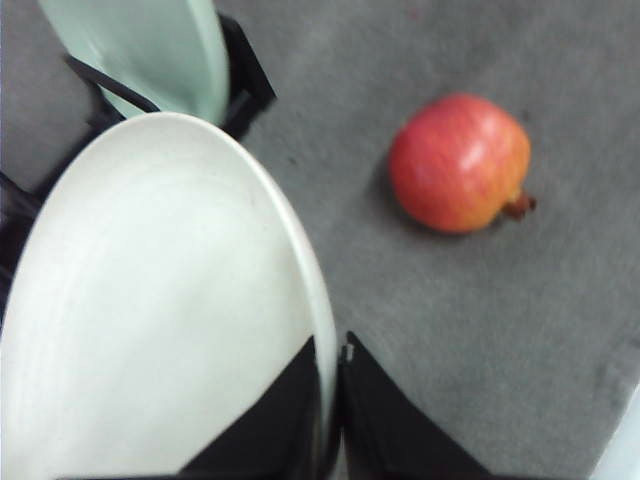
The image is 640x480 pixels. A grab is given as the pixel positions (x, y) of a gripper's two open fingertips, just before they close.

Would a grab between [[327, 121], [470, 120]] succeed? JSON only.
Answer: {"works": false, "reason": "finger_hits_object"}

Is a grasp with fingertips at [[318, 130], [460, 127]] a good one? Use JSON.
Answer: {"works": false, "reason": "finger_hits_object"}

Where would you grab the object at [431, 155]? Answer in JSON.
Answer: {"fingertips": [[379, 166], [540, 167]]}

